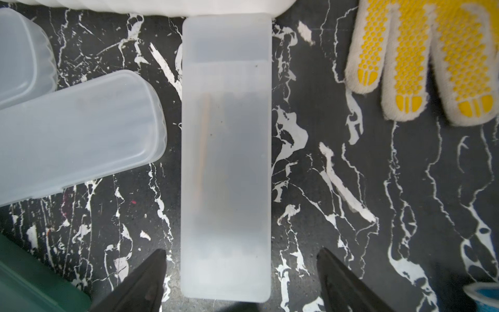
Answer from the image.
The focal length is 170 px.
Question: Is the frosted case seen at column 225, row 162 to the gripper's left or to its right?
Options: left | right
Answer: left

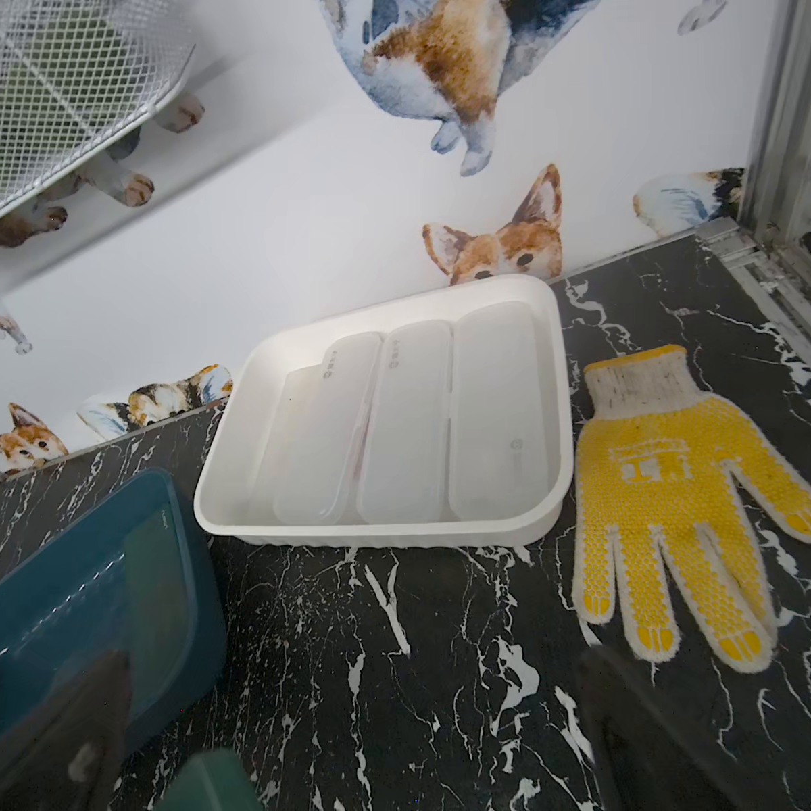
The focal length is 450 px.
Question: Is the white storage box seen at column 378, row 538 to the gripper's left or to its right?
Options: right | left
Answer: right

